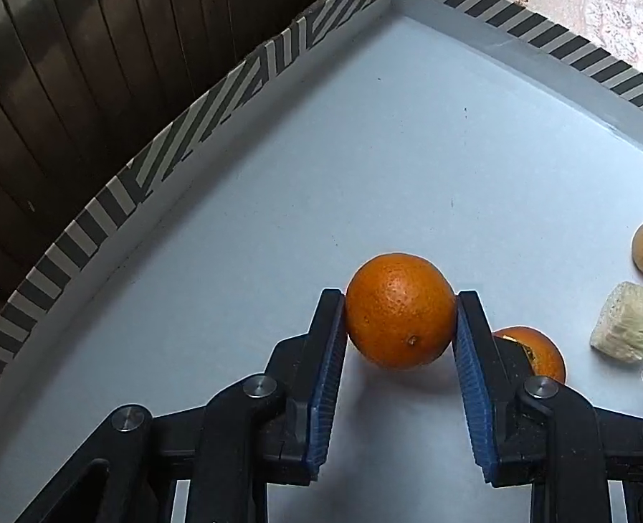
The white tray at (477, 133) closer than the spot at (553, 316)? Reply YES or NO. NO.
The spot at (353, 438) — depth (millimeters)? Around 135 millimeters.
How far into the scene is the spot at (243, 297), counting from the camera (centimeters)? Around 15 centimeters.
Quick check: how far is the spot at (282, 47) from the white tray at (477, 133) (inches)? Around 4 inches.
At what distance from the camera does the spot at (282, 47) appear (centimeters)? Around 16 centimeters.
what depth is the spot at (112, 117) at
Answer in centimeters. Around 21 centimeters.
